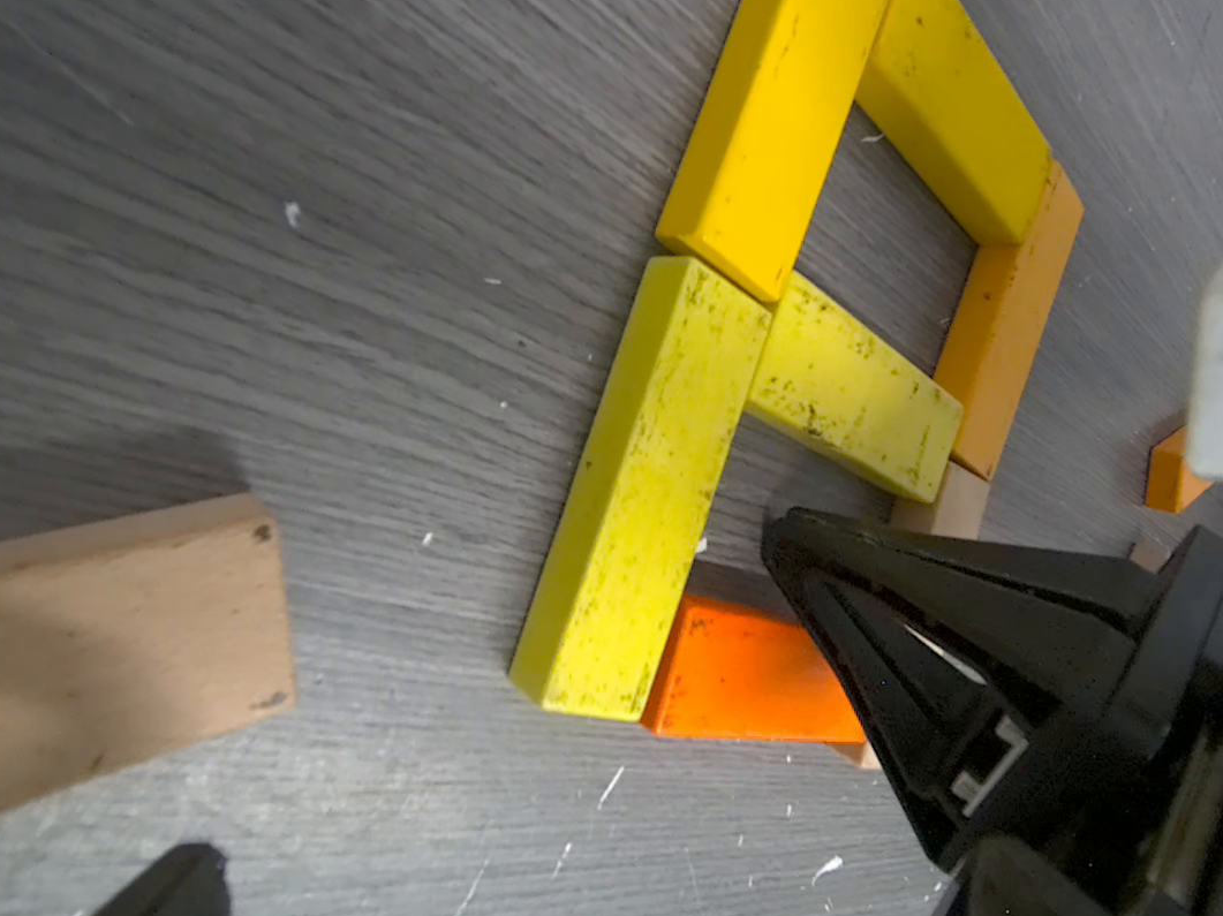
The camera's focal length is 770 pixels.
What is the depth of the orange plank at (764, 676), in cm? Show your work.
Physical size: about 2.9 cm
Endpoints: (750, 739), (778, 618)
Apparent size = sqrt((778 - 750)^2 + (739 - 618)^2) = 124 px
Distance from the camera = focal length * physical size / apparent size = 770 * 2.9 / 124 = 18.0 cm
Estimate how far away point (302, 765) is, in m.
0.138
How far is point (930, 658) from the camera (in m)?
0.183
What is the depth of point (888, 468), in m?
0.208
